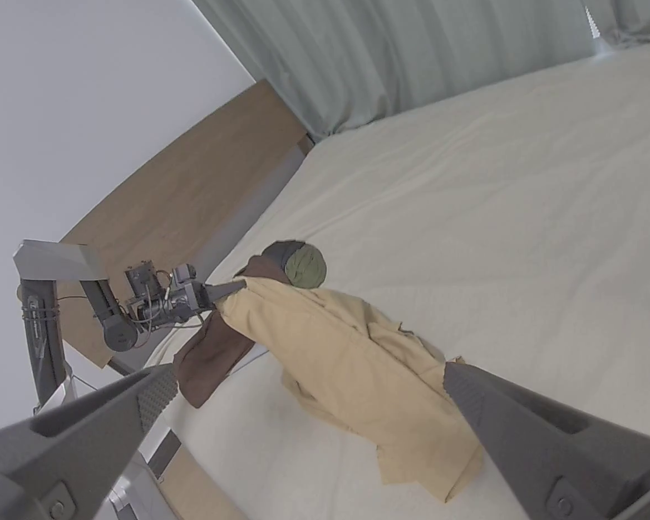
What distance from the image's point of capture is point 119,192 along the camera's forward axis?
878 millimetres

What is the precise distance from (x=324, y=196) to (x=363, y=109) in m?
0.61

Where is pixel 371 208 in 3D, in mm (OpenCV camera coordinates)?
(133, -145, 805)

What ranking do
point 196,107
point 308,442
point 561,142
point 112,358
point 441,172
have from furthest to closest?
1. point 196,107
2. point 112,358
3. point 441,172
4. point 561,142
5. point 308,442

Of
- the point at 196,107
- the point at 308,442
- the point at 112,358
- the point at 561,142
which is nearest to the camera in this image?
the point at 308,442

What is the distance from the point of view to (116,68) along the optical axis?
2.835 ft

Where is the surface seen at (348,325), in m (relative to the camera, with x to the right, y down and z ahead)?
(0.035, 0.096, 0.423)

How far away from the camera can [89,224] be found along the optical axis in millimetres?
807

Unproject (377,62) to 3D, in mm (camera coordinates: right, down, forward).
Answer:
(240, -855, 1079)

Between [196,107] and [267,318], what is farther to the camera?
[196,107]

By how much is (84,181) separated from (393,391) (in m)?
1.15

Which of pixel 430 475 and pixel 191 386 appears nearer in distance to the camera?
pixel 430 475

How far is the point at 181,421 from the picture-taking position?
617 mm

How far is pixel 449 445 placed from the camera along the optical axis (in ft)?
1.04

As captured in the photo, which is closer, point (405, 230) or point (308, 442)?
point (308, 442)

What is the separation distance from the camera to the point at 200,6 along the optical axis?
1.08 meters

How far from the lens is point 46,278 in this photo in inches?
11.98

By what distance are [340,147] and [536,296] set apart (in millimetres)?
1121

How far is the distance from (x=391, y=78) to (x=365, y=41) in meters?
0.21

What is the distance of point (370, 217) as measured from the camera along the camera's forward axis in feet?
2.55

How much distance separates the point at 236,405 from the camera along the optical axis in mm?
571

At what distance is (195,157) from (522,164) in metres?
1.15

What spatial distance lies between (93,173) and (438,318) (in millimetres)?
1174
